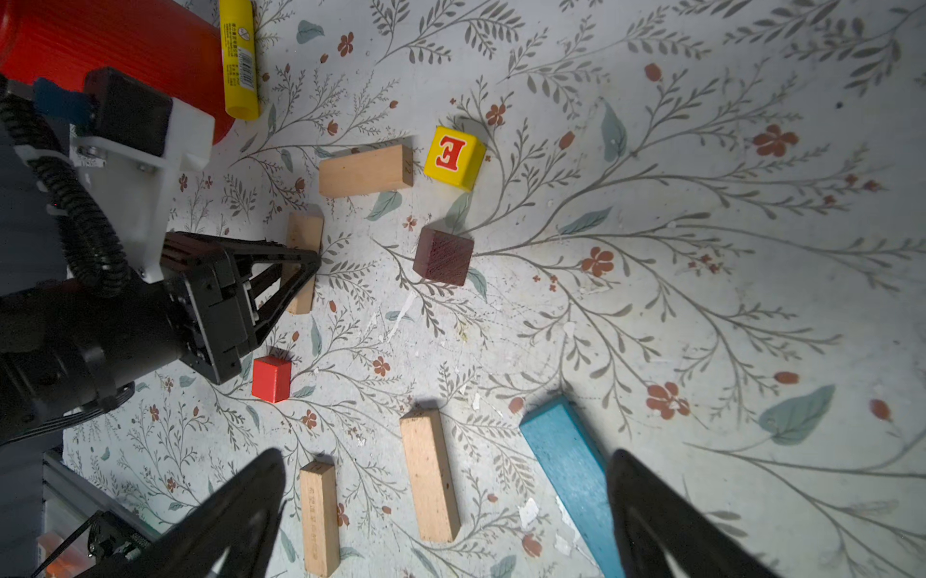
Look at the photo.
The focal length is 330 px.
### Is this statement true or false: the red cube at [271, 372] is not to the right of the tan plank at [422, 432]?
true

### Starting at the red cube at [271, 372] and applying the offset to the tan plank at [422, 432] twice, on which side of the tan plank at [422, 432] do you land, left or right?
right

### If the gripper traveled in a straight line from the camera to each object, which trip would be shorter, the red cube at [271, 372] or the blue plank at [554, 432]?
the blue plank

